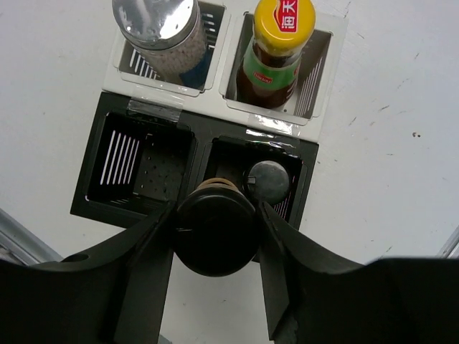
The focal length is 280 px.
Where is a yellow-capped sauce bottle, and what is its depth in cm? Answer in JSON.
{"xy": [284, 23], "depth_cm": 14.6}
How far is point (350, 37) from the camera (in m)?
0.360
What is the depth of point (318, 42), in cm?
24.3
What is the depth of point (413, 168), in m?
0.357
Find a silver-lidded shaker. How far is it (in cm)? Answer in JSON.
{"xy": [165, 29], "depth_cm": 18.8}
